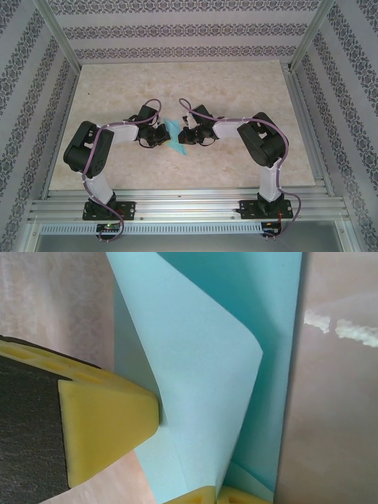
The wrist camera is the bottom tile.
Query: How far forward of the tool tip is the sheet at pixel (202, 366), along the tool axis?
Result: 0.015 m
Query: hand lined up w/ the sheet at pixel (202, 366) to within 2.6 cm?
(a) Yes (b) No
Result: (b) No
